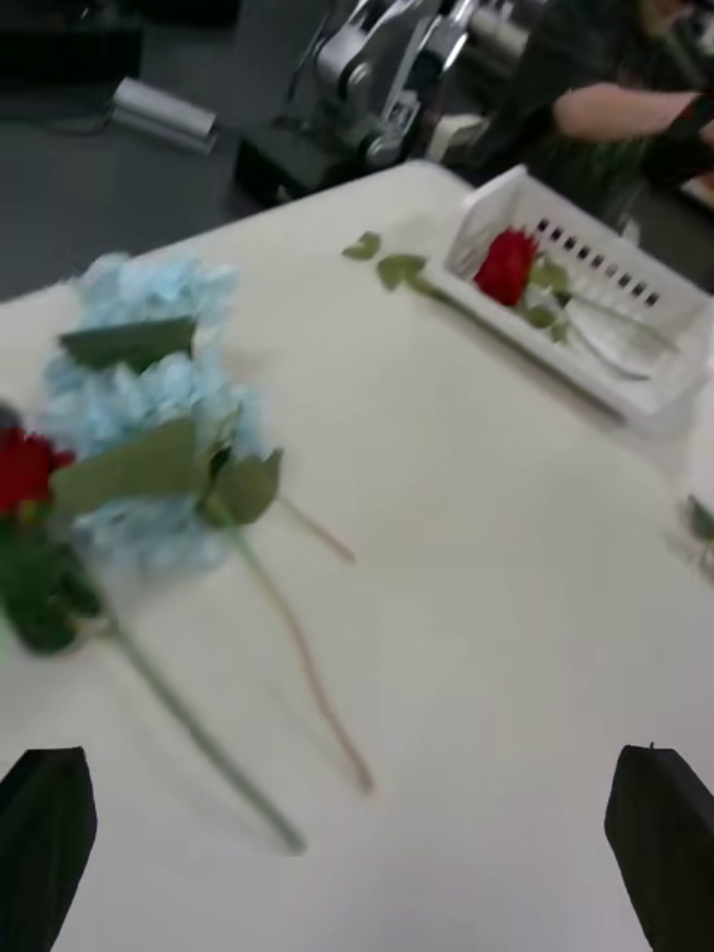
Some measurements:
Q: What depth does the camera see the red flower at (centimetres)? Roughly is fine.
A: Somewhere near 75 cm.
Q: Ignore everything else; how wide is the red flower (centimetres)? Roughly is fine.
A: Just about 6 cm.
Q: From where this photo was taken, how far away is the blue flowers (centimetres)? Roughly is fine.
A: The camera is 37 cm from the blue flowers.
